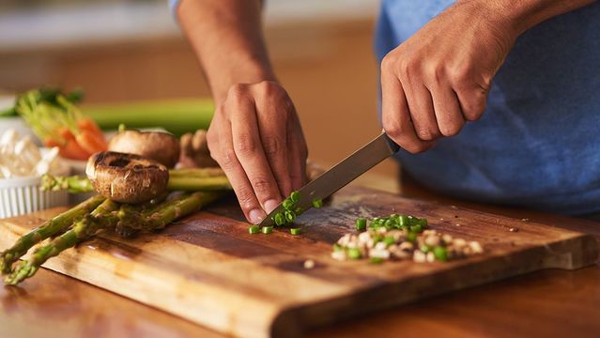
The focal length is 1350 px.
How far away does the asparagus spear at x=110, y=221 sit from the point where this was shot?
35.6 in

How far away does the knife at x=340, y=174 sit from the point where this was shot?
37.1 in

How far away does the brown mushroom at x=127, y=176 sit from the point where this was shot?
37.3 in

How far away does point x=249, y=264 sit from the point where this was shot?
32.5 in

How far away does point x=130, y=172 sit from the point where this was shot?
37.4 in

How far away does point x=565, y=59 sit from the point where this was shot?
40.8 in

